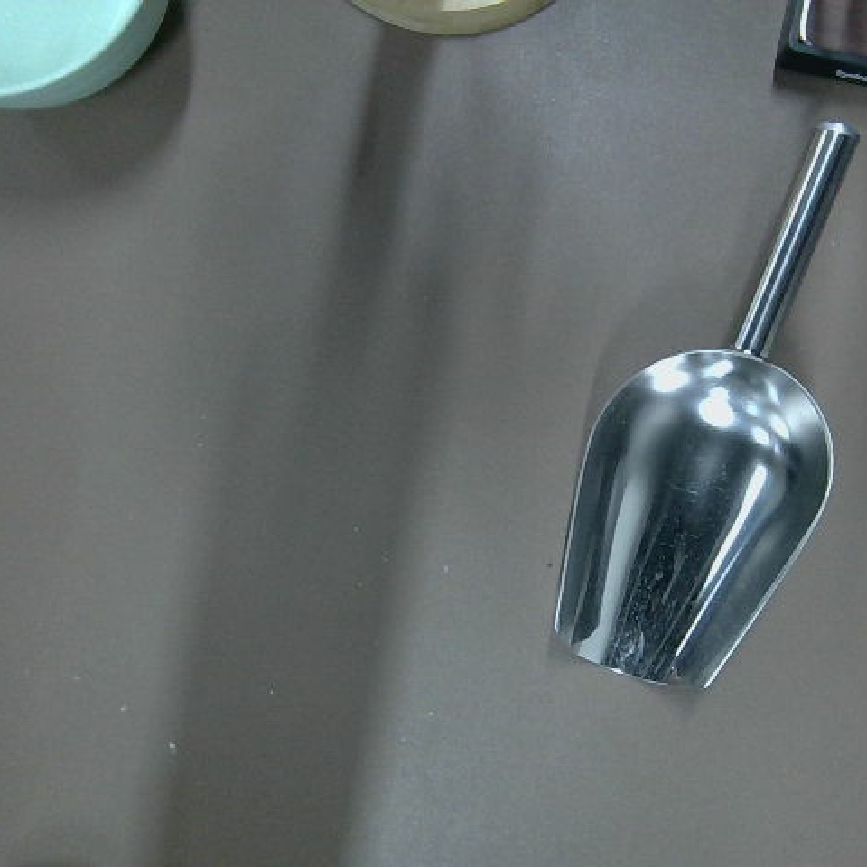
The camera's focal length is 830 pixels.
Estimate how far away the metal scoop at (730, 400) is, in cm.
33.0
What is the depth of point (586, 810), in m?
0.368
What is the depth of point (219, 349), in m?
0.369
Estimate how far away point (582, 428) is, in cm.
37.2
